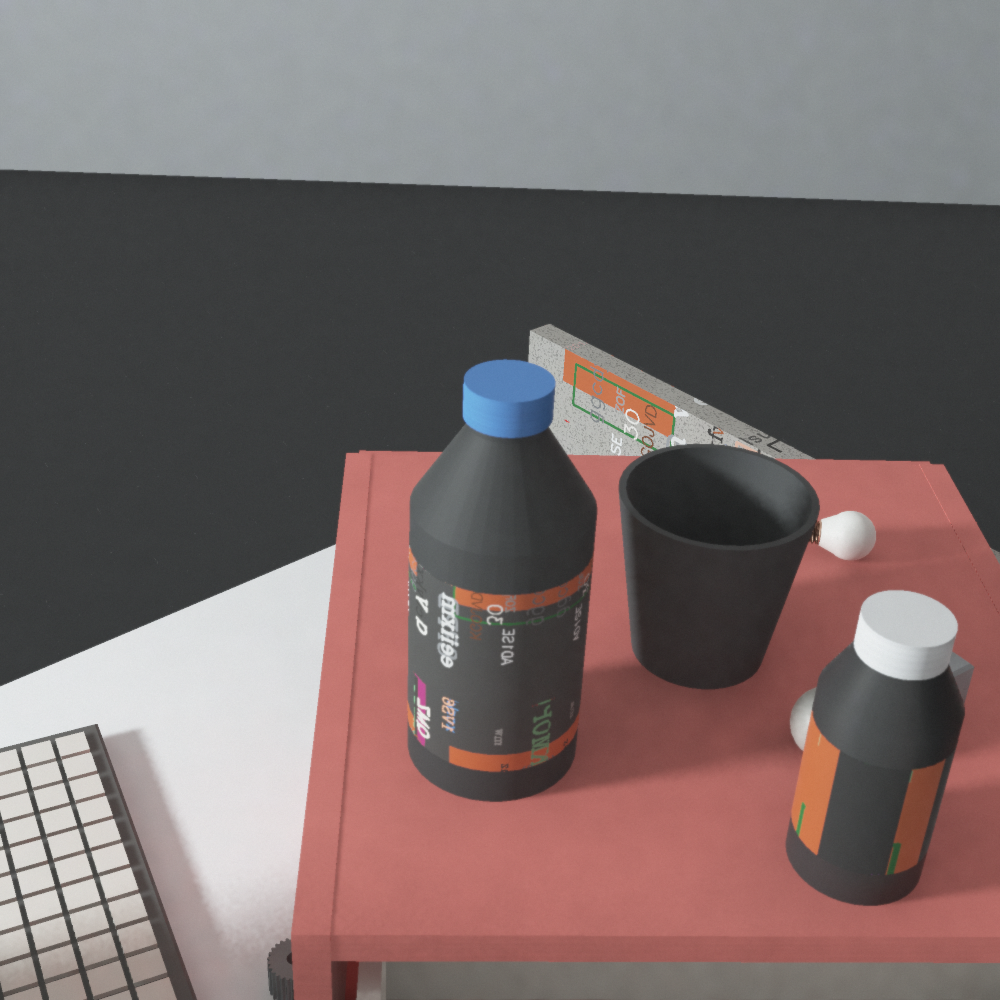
Is the spot at pixel (355, 250) farther from the camera than the bulb seen at (845, 535), or is it the other way around? The spot at pixel (355, 250), by depth.
What's the camera's distance to the bottle seen at (499, 594) in inches? The camera is 18.9 in from the bottle seen at (499, 594).
Looking at this photo, what's the depth of the spot at pixel (793, 29) in inches? That's 137.8 in.
I need to know which of the spot at pixel (555, 487) and the cup seen at (705, 587) is farther from the camera. It's the cup seen at (705, 587).
40 in: is the spot at pixel (862, 582) farther than that from the camera? True or false? false
Distance between the spot at pixel (793, 29) and the bottle seen at (499, 594) please
(Unit: inches) Around 130.4 in, point to point.
